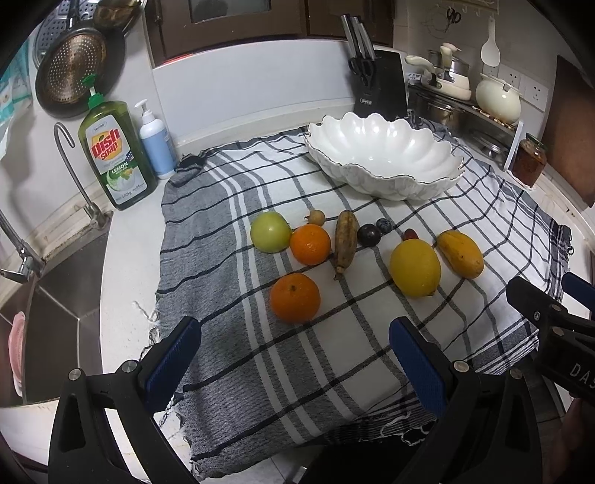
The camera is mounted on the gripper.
Camera's view: is leftward or rightward the way to push the green apple so it ends up touching the dark plum? Answer: Rightward.
If the green apple is pushed straight away from the dark plum, which way does the green apple slide in the image, left or right? Answer: Left.
